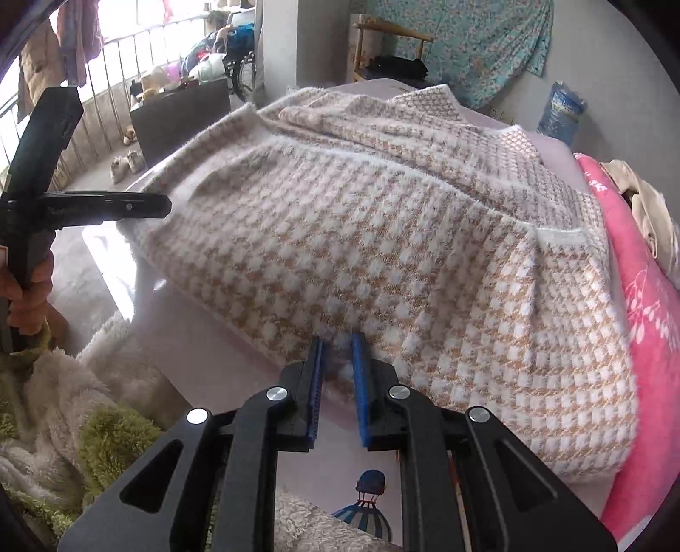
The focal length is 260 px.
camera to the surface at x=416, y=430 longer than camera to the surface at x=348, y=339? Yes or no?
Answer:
No
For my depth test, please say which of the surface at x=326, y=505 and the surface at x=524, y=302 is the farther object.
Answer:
The surface at x=524, y=302
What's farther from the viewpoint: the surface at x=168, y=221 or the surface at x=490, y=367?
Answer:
The surface at x=168, y=221
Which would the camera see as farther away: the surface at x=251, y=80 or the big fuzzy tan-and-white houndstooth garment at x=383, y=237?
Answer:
The surface at x=251, y=80
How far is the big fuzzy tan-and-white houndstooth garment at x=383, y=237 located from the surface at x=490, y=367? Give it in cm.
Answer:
9 centimeters
